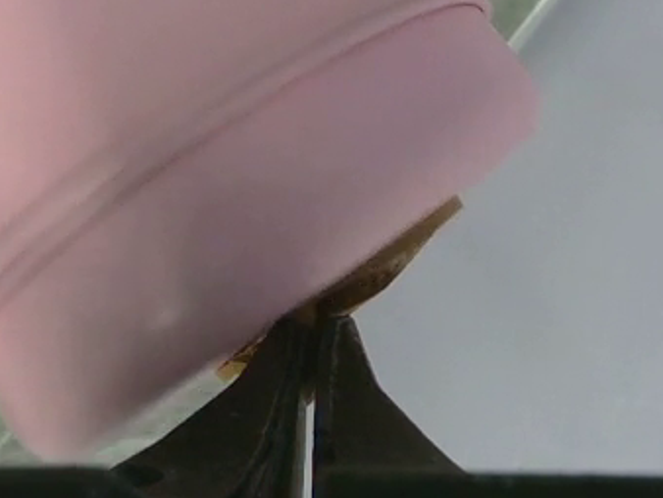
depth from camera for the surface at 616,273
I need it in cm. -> 36.4
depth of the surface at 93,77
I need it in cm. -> 11.5
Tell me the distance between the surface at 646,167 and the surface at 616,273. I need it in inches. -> 2.0
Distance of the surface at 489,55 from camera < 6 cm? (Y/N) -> N
